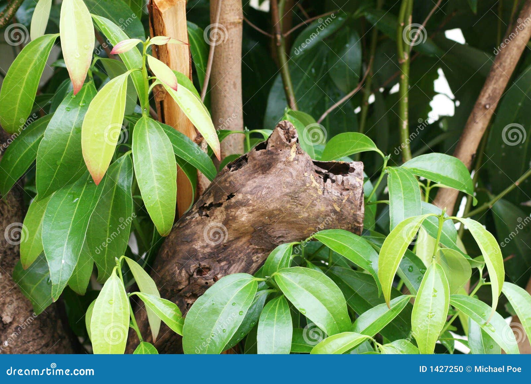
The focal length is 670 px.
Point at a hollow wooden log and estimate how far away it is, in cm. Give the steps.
Location: (253, 220)
Edges: (130, 333), (361, 162)
Size in pixels = sqrt((361 - 130)^2 + (333 - 162)^2) = 287 px
Physical size ≈ 29.9 cm
Distance = focal length * physical size / size in pixels = 670 * 29.9 / 287 = 69.8 cm
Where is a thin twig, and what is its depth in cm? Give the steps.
Location: (348, 94)
Edges: (320, 122), (373, 58)
Size in pixels = sqrt((373 - 320)^2 + (122 - 58)^2) = 83 px
Physical size ≈ 12.4 cm
Distance = focal length * physical size / size in pixels = 670 * 12.4 / 83 = 100.1 cm
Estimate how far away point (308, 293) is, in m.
0.637
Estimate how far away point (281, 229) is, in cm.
70.6
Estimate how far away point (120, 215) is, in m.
0.692
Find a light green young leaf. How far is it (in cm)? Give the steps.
Location: (155, 172)
Edges: (145, 116), (167, 235)
Size in pixels = sqrt((167 - 145)^2 + (235 - 116)^2) = 121 px
Physical size ≈ 11.5 cm
Distance = focal length * physical size / size in pixels = 670 * 11.5 / 121 = 63.7 cm
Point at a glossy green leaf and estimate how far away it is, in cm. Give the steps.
Location: (111, 218)
Edges: (99, 281), (125, 154)
Size in pixels = sqrt((125 - 99)^2 + (281 - 154)^2) = 130 px
Physical size ≈ 13.3 cm
Distance = focal length * physical size / size in pixels = 670 * 13.3 / 130 = 68.5 cm
